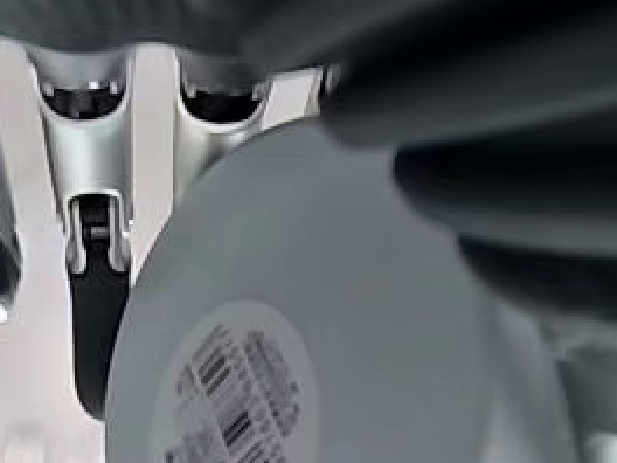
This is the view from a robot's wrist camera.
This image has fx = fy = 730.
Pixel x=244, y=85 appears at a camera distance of 0.124 m.
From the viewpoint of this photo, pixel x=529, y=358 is 0.081 m away.
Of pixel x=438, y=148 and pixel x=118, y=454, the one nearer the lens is pixel x=438, y=148.
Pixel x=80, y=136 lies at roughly 0.135 m from the camera.
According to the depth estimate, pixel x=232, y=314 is 0.108 m from the camera.
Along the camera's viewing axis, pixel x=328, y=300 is 0.099 m out.
